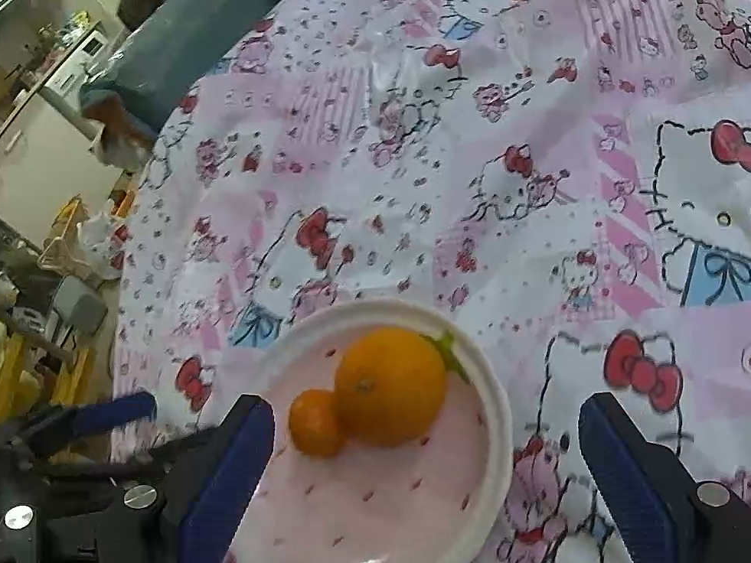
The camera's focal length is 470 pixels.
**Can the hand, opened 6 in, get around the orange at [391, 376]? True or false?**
true

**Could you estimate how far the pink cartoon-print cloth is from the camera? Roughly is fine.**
10 in

